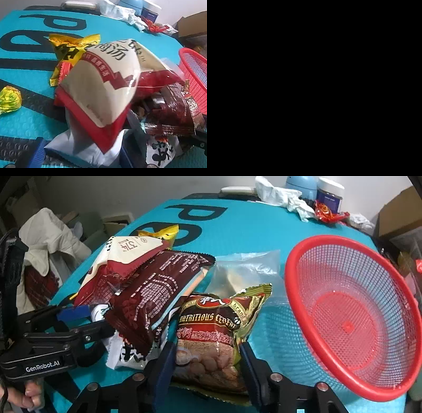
Operator: Does the spot at pixel [57, 11] or the spot at pixel [160, 88] sit farther from the camera? Answer in a sentence.
Robot: Comparing how far the spot at pixel [57, 11] and the spot at pixel [160, 88] are from the camera, the farther is the spot at pixel [57, 11].
Operator: Which one's further back, the spot at pixel [82, 162] or the spot at pixel [35, 60]? Answer in a sentence.
Robot: In terms of distance to the camera, between the spot at pixel [82, 162] and the spot at pixel [35, 60] the larger belongs to the spot at pixel [35, 60].
Operator: Which one is less deep in the scene, the spot at pixel [130, 64] or the spot at pixel [12, 110]? Answer in a sentence.
Robot: Out of the spot at pixel [130, 64] and the spot at pixel [12, 110], closest to the camera is the spot at pixel [130, 64].
Operator: What's the distance to the spot at pixel [22, 103] from the camera position? Answer in a sentence.
Robot: The range from the camera to the spot at pixel [22, 103] is 132 millimeters.
